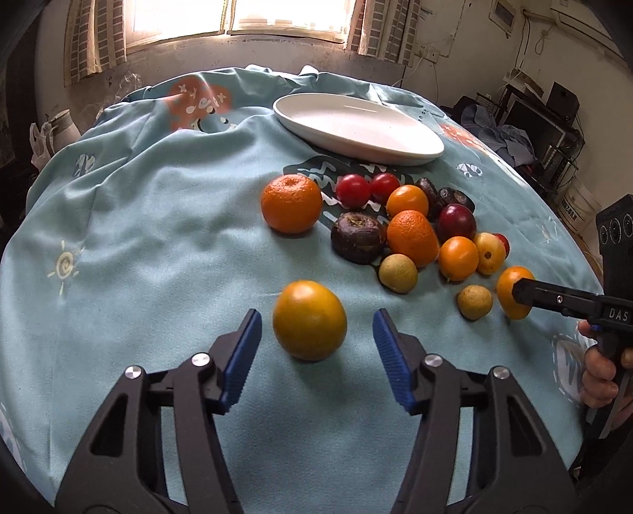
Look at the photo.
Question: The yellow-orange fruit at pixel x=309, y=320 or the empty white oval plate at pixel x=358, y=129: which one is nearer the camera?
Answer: Between the yellow-orange fruit at pixel x=309, y=320 and the empty white oval plate at pixel x=358, y=129, the lens is nearest to the yellow-orange fruit.

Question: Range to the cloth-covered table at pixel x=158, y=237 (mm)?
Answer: The camera sees the cloth-covered table at pixel x=158, y=237 at a depth of 157 millimetres.

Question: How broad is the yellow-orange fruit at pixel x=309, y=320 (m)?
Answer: The yellow-orange fruit at pixel x=309, y=320 measures 0.04 metres across.

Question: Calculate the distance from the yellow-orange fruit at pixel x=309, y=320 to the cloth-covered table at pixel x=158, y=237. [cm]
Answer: Measured in 3D, the distance from the yellow-orange fruit at pixel x=309, y=320 to the cloth-covered table at pixel x=158, y=237 is 13 centimetres.

